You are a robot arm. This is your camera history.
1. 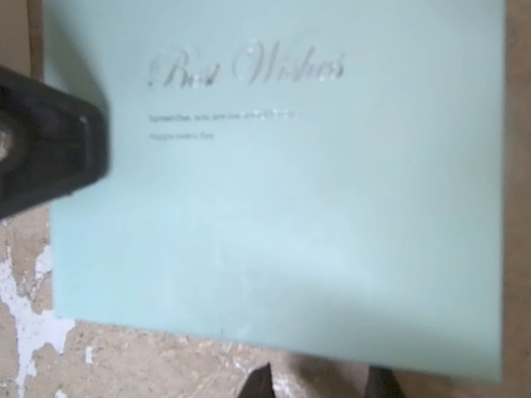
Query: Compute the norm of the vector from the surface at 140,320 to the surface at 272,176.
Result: 40 millimetres.
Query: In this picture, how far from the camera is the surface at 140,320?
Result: 83 millimetres.
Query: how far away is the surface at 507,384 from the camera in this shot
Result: 87 millimetres.
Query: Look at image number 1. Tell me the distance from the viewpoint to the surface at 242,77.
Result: 72 millimetres.
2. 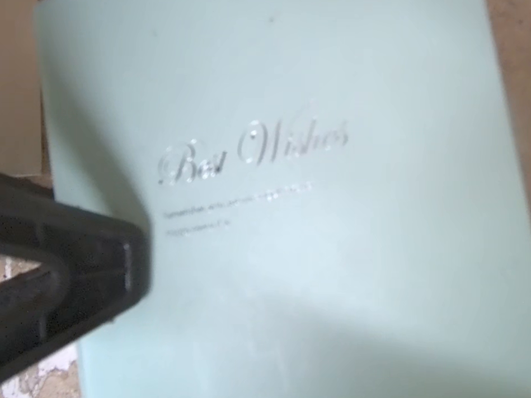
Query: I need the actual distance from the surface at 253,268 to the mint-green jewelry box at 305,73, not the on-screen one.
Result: 35 millimetres.
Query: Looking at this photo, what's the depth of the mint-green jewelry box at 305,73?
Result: 69 millimetres.
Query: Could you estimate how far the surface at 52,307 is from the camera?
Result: 73 millimetres.
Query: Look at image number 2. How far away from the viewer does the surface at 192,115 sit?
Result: 78 millimetres.
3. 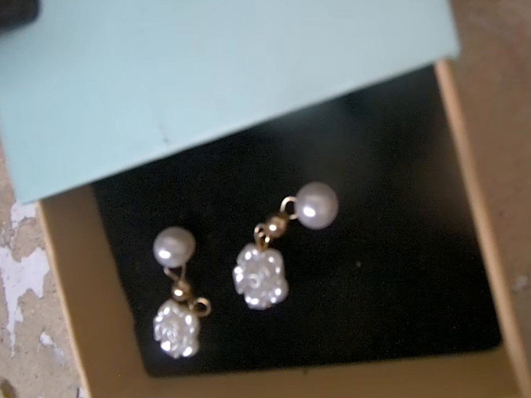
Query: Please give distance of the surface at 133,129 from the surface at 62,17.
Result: 26 millimetres.
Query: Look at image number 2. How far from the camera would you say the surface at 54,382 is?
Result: 146 millimetres.
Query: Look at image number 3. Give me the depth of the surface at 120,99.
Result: 76 millimetres.
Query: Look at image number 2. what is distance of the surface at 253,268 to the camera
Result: 72 millimetres.
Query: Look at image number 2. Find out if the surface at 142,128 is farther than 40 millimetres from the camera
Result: Yes.
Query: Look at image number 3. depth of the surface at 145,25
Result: 71 millimetres.
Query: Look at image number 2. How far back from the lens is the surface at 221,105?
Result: 75 millimetres.
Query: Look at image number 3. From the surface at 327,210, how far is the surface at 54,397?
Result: 135 millimetres.
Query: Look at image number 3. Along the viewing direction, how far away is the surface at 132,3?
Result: 71 millimetres.
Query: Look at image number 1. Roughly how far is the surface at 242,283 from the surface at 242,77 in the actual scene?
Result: 37 millimetres.
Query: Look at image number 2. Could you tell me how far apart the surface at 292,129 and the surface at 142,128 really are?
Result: 33 millimetres.
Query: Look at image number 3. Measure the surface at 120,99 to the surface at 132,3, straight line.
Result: 17 millimetres.
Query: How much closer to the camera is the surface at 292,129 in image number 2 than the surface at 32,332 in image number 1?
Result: 83 millimetres.
